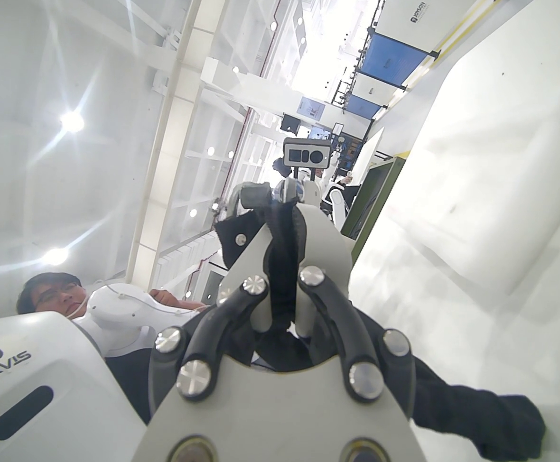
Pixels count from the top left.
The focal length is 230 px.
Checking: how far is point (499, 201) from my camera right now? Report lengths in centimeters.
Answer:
17 centimeters
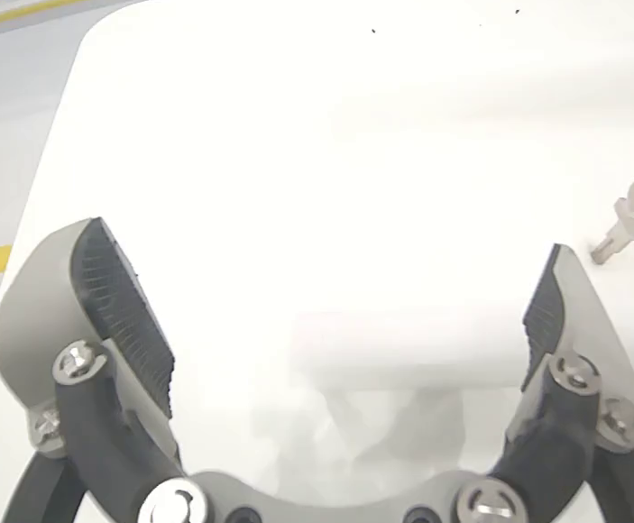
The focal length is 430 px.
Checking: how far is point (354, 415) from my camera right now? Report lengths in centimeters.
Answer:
17 centimeters
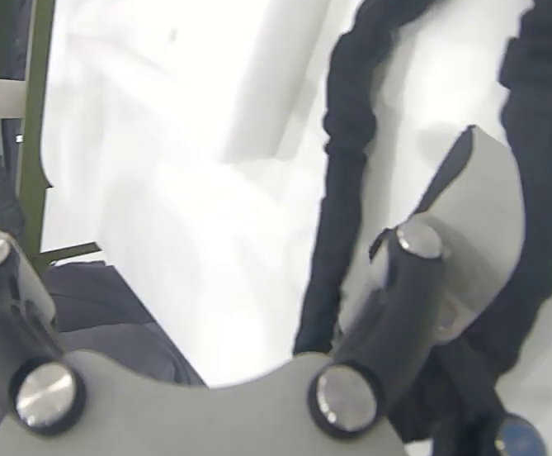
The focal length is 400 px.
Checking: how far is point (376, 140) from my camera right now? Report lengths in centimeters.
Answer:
22 centimeters
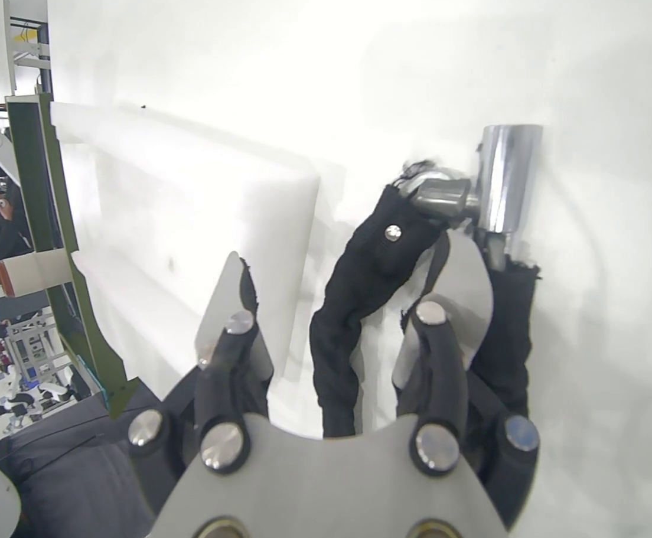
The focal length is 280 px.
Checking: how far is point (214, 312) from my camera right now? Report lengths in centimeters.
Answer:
10 centimeters
